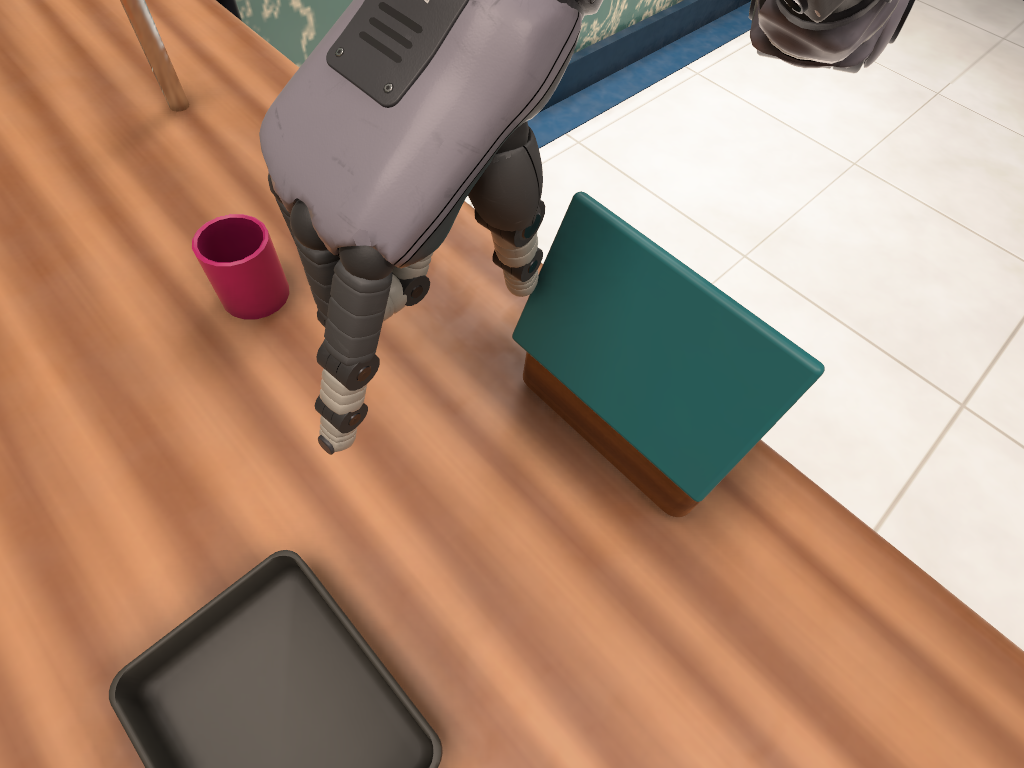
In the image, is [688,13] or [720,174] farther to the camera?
[688,13]

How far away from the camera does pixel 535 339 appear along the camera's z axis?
30.6 cm

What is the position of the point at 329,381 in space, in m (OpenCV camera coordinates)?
(-0.065, -0.001, 0.207)

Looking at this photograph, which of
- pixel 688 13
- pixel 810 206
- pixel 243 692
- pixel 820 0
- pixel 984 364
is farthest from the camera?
pixel 688 13

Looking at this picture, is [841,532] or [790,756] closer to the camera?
[790,756]

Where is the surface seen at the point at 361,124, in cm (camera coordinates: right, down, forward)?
(-4.4, -7.6, 16.9)

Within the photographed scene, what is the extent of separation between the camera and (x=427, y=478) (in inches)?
13.01

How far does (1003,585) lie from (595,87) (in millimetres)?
1683

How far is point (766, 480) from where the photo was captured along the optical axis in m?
0.345

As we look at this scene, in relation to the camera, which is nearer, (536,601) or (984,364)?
(536,601)

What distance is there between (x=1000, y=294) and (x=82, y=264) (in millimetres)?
1933

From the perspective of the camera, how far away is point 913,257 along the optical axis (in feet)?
5.138

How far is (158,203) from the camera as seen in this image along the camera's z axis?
0.429 metres

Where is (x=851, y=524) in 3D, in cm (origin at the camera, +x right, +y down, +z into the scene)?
(19.6, 8.1, 33.5)

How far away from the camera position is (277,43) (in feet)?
3.666

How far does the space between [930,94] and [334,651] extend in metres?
2.570

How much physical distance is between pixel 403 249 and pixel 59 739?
10.62 inches

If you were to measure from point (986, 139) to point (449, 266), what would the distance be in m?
2.275

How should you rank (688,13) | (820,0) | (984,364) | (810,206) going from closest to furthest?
(820,0), (984,364), (810,206), (688,13)

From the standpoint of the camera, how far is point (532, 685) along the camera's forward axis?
0.279 m

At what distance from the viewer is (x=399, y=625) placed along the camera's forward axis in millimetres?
289

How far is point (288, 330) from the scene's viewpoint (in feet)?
1.239

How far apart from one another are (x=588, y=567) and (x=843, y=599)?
0.138 metres
